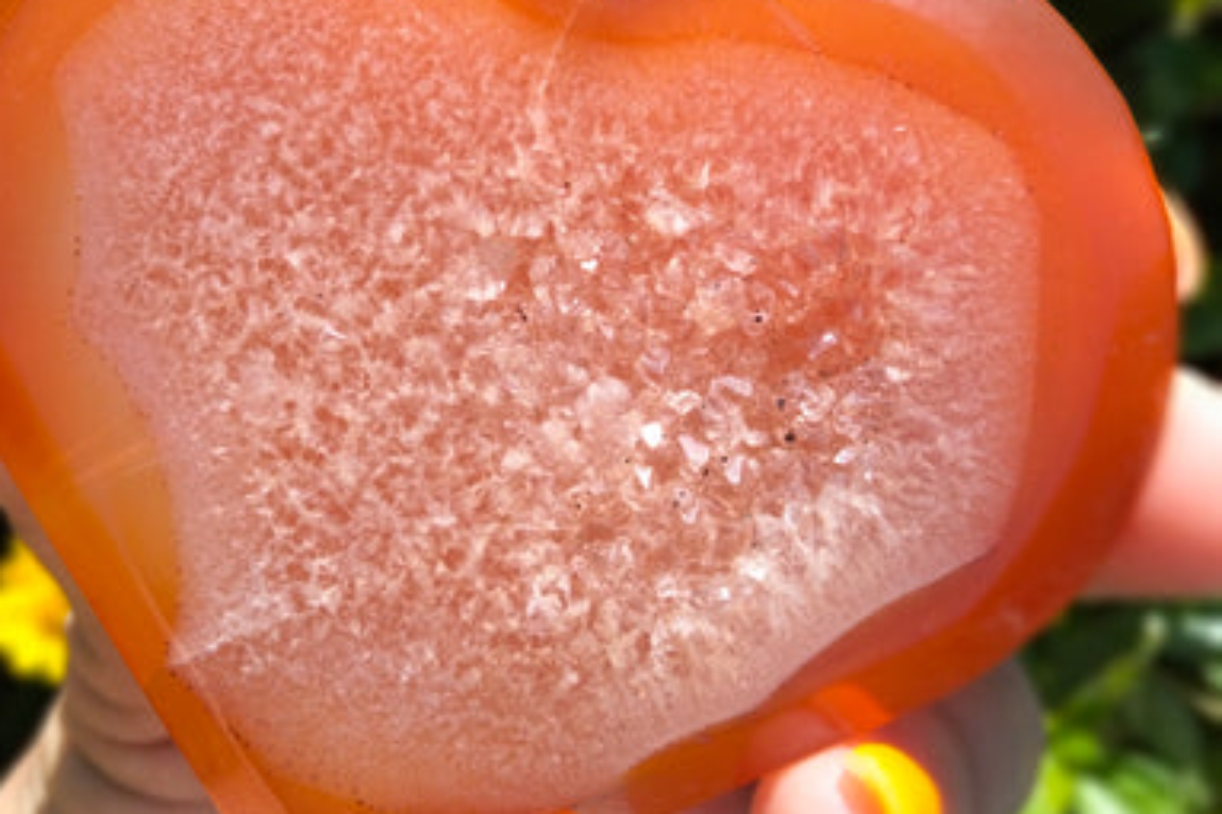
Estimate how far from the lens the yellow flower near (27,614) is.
21.2 inches.
